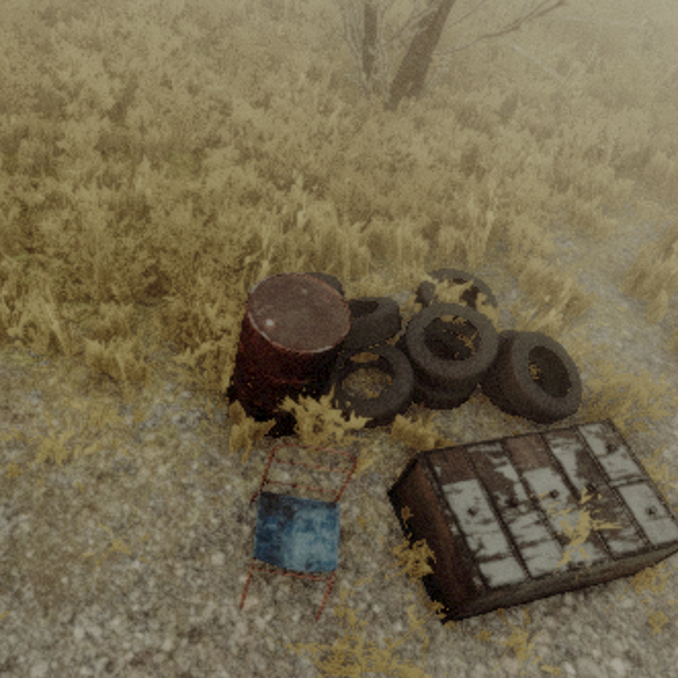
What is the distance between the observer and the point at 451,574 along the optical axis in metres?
3.51

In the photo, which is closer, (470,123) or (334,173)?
(334,173)

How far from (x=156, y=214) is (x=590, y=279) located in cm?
366

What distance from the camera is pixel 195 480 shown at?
3735 mm

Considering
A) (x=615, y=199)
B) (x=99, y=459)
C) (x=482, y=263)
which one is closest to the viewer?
(x=99, y=459)

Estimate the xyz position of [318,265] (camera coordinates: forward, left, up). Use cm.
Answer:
(520, 19, 59)

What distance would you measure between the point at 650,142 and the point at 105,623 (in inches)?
275

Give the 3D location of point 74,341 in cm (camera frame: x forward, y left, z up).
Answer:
(409, 174, -1)

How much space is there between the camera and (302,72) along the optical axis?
6.48 meters

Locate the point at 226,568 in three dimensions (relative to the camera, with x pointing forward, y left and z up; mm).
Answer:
(3472, 620, -1221)

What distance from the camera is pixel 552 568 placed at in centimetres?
342

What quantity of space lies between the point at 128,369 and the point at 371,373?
65.0 inches

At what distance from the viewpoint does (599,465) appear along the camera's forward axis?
3.92m

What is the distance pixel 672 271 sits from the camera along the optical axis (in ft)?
17.9

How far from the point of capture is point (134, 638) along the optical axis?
313cm

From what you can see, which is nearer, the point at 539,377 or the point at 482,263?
the point at 539,377

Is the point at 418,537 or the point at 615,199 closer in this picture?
the point at 418,537

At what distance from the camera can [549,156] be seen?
668 centimetres

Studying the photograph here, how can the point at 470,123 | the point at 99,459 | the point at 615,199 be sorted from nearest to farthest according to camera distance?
the point at 99,459 → the point at 615,199 → the point at 470,123

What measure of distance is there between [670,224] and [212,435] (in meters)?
5.08

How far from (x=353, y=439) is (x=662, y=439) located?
2349mm

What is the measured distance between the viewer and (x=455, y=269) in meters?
5.21

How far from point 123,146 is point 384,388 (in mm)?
3328
